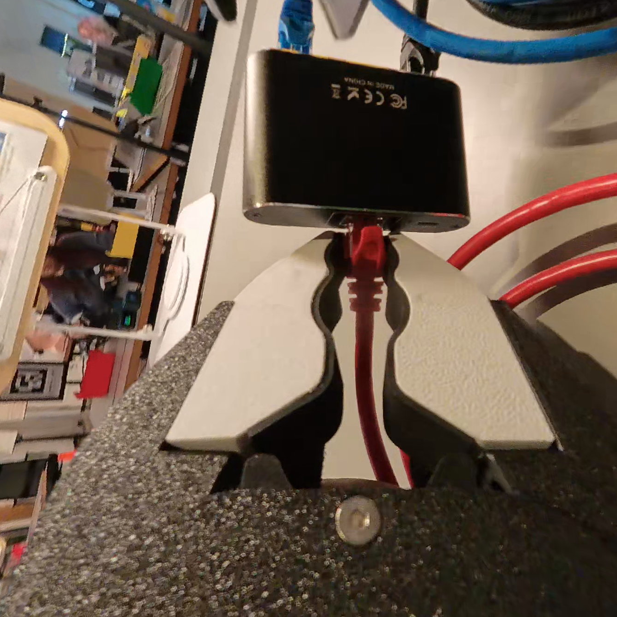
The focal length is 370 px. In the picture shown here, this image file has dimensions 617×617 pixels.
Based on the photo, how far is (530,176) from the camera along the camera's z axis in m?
0.128

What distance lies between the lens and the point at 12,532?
4.689 metres

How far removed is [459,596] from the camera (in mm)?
45

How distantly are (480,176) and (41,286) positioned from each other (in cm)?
226.1

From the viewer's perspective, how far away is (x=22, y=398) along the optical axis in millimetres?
2508

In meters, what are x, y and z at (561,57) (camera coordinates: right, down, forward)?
(0.072, -0.072, 0.089)

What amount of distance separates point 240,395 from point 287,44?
0.373 ft

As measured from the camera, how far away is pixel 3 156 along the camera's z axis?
1.470ft

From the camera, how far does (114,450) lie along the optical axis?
70 mm

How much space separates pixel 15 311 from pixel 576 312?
529 millimetres

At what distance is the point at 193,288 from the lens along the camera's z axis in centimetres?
45.7

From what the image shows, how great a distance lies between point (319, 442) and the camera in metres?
0.081

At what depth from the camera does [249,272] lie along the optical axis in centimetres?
34.1

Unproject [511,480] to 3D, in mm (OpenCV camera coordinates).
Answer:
(32, 26, 57)

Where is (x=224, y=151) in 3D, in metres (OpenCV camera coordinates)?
(-0.099, -0.197, 0.458)
